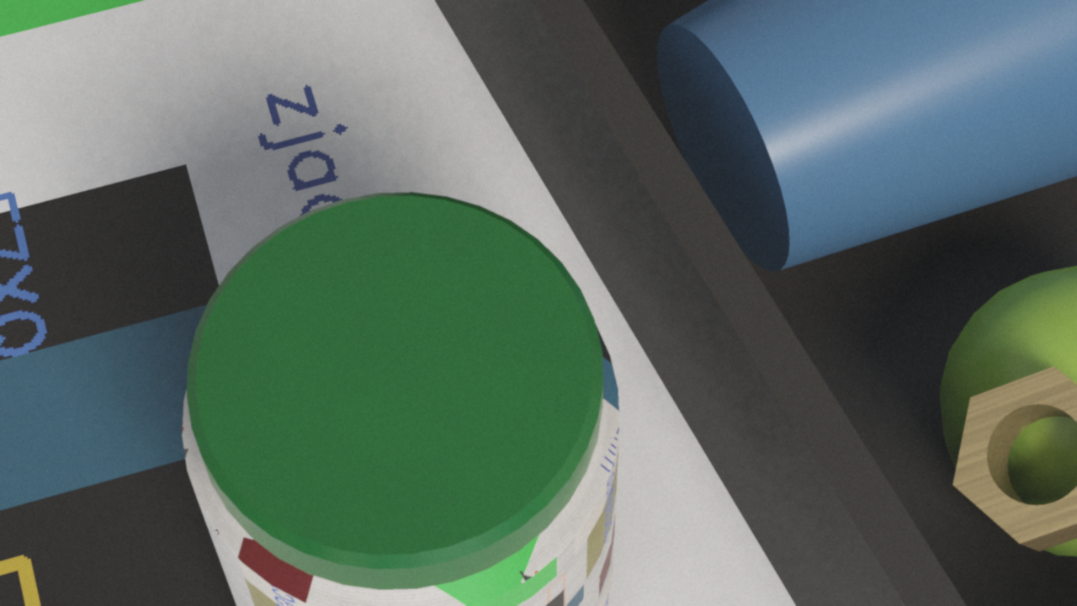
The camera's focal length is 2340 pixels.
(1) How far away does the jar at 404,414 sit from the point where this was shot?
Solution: about 0.440 m
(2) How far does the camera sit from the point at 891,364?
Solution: about 0.568 m
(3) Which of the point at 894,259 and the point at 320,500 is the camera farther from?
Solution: the point at 894,259
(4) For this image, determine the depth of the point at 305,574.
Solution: about 0.442 m
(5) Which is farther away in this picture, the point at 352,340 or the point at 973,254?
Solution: the point at 973,254
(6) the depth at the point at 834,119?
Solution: about 0.515 m
